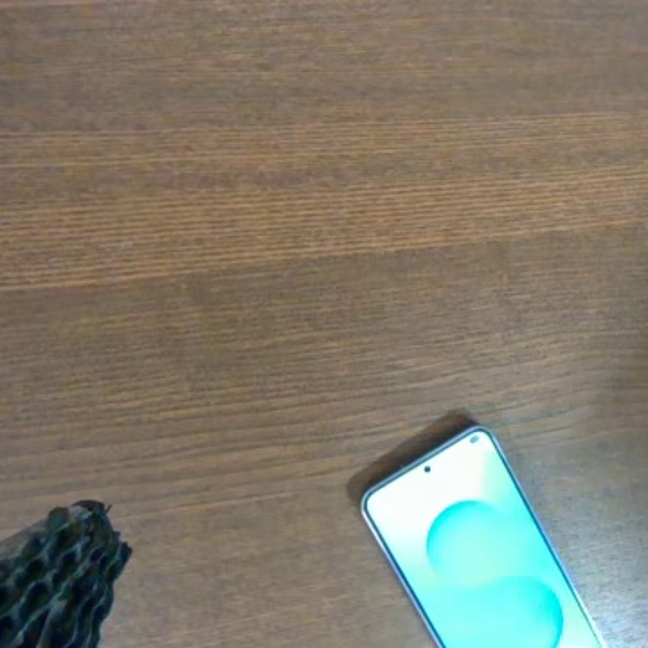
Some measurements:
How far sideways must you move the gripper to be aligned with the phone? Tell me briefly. 25 millimeters to the right to line up with the phone.
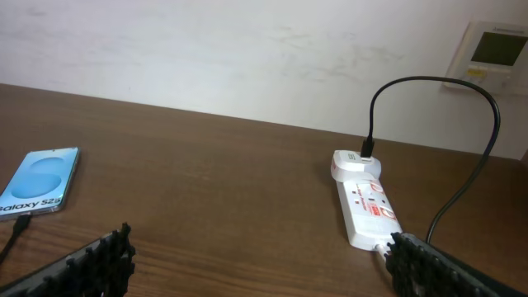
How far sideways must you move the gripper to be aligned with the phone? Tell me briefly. 290 millimeters to the left to line up with the phone.
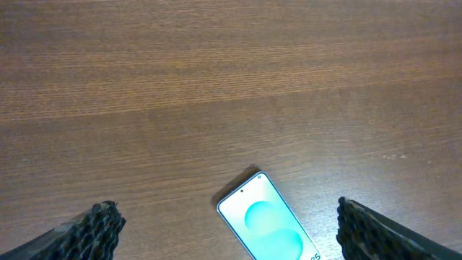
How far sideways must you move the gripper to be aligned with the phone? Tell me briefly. 29 millimeters to the right to line up with the phone.
